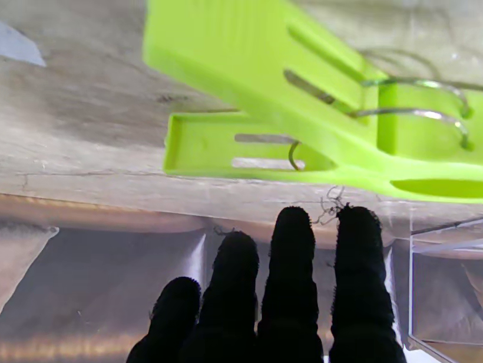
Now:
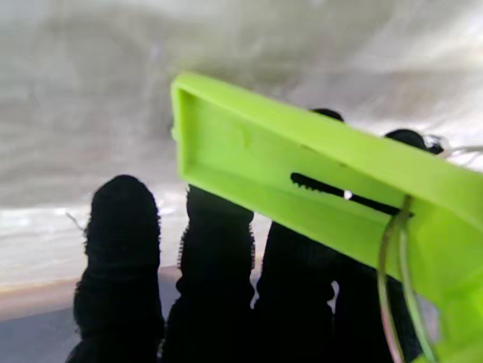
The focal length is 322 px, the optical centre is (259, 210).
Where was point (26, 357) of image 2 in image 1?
[112, 264]
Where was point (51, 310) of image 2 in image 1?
[133, 234]
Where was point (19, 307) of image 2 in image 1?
[111, 226]
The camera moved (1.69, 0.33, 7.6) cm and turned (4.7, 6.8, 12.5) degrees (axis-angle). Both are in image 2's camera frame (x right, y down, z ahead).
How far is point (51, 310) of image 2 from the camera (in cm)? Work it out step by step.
Match in image 1: (133, 234)
Lens distortion: small
With the camera's turn undone = (133, 234) rotated by (-4.7, -6.8, -12.5) degrees = (97, 296)
Parallax in x = 97 - 51 = 46 px
Pixels from centre = 97 - 259 = -162 px
Depth = (focal length * move right - pixels from centre * move ahead) / parallax = (322 * 1.69 - (-162) * 7.6) / 46 = (544.18 - (-1231.2)) / 46 = 1775.38 / 46 = 38.6 cm
